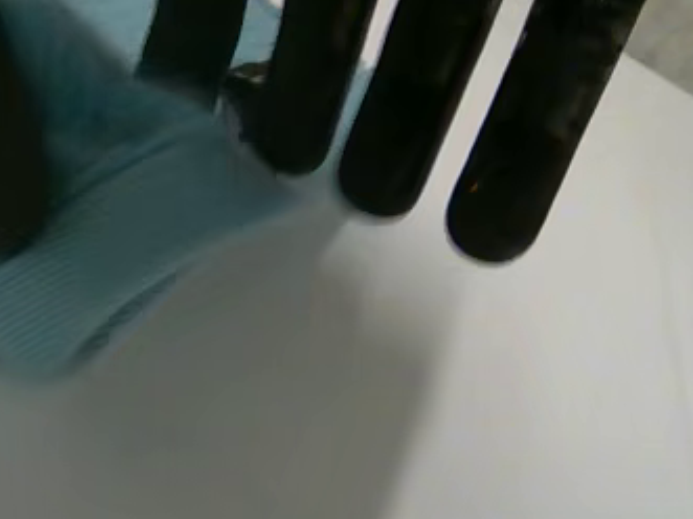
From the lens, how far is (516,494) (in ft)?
0.590

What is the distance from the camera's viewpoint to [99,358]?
0.467 ft

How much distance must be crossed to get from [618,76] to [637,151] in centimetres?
12.7

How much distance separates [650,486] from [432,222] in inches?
3.52

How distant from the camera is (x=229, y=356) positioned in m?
0.162

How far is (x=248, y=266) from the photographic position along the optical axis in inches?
7.31

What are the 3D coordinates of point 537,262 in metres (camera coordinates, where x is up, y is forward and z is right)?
(-0.001, 0.267, 0.058)

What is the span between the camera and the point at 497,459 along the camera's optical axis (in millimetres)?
185

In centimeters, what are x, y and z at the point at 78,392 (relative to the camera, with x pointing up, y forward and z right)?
(-2.3, 13.6, -4.5)

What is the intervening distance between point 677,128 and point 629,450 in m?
0.343

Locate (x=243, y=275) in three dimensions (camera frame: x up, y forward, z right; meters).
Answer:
(-0.003, 0.182, -0.023)

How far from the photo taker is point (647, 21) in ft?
1.988

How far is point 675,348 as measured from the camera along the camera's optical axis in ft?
0.905

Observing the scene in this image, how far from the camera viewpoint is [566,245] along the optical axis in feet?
0.951

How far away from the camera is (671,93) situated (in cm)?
58.0
